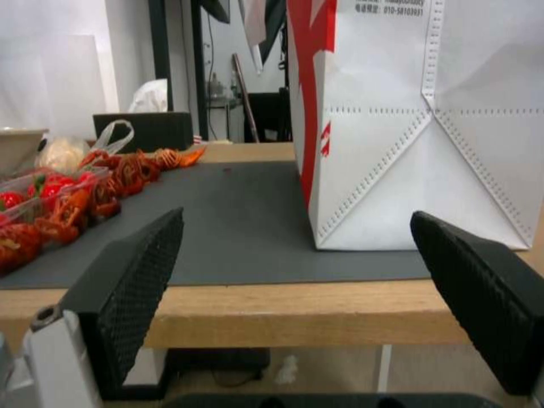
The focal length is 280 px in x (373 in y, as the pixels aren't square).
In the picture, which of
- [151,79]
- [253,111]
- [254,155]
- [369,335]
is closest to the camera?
[369,335]

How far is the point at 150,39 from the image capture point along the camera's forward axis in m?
0.982

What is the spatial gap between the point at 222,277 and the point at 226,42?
2849 millimetres

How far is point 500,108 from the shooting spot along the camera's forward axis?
22.1cm

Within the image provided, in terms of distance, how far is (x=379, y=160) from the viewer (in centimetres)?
23.3

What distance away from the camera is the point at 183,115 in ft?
2.408

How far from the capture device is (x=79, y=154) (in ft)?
1.685

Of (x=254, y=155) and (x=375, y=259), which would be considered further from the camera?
(x=254, y=155)

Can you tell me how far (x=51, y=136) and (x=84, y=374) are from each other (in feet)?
3.310

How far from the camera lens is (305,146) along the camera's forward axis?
0.286 m

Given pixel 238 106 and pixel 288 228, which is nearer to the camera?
pixel 288 228

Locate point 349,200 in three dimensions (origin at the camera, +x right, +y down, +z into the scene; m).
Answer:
(0.067, -0.003, 0.241)

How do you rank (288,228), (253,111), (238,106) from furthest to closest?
(253,111), (238,106), (288,228)

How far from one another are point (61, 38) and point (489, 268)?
38.84 inches

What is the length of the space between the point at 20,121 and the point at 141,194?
710mm

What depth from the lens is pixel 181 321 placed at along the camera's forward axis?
0.198 m

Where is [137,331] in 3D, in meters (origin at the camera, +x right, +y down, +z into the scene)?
(-0.041, 0.029, 0.084)

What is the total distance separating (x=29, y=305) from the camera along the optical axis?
213 mm

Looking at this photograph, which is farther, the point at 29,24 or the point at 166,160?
the point at 29,24

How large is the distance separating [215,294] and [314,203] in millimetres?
107

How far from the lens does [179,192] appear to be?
0.431m

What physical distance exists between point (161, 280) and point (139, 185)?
382mm

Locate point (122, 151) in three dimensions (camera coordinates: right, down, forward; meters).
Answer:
(-0.400, -0.107, 0.728)
